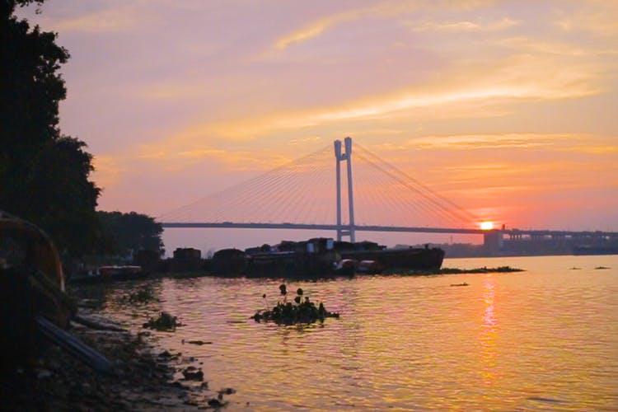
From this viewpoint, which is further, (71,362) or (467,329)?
(467,329)

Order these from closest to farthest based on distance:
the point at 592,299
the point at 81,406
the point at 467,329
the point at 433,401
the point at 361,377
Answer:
the point at 81,406 < the point at 433,401 < the point at 361,377 < the point at 467,329 < the point at 592,299

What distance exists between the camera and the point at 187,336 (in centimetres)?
2847

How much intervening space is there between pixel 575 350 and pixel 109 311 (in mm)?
25284

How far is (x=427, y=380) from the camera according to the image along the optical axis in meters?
19.2

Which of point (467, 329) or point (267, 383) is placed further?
point (467, 329)

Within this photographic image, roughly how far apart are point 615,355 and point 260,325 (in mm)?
15189

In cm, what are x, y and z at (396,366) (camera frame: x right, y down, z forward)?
(258, 472, 2133)

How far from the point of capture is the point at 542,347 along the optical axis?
2591 cm

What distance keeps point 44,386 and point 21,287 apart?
202 cm

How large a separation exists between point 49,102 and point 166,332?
11345 millimetres

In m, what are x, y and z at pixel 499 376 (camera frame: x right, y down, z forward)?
(5.19, 4.66, 19.73)

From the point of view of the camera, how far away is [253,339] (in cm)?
2758

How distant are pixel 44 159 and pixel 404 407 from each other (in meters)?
33.6

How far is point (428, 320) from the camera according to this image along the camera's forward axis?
36188 millimetres

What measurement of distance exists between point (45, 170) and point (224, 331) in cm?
1765

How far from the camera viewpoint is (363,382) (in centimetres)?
1872

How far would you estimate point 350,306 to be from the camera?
1741 inches

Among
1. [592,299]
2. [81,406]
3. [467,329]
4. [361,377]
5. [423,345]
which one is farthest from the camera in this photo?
[592,299]

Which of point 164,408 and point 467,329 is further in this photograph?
point 467,329

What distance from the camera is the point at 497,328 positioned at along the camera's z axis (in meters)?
32.8

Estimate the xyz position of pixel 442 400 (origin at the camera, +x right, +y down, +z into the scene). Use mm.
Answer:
(3060, 4454, 16562)

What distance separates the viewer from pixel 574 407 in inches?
627
